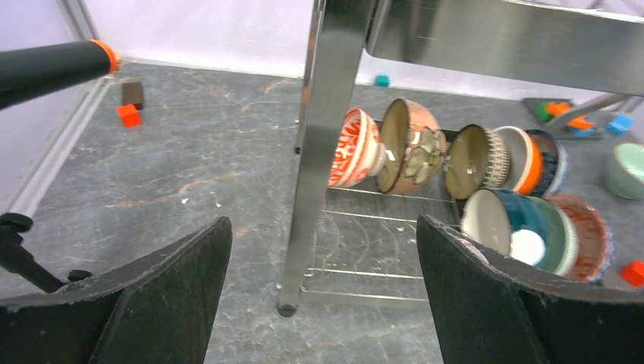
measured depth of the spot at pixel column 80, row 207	0.439 m
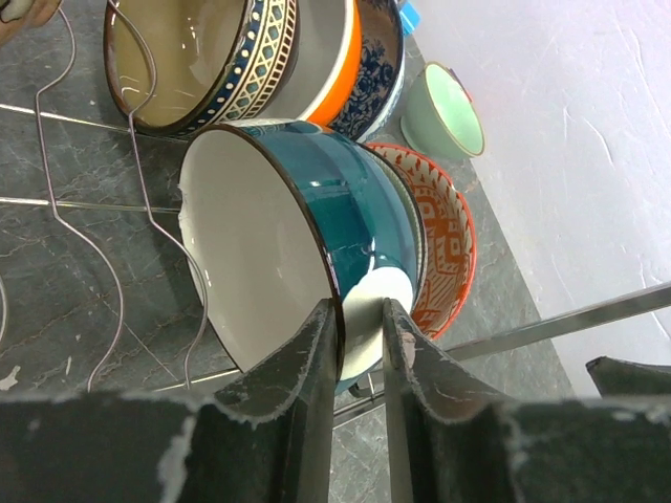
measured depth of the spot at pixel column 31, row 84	0.244 m
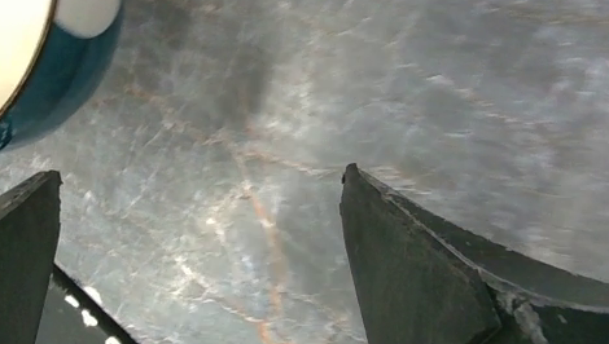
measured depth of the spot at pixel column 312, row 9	0.228 m
